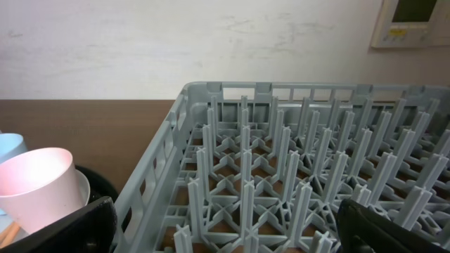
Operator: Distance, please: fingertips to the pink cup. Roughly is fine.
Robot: 21 cm.
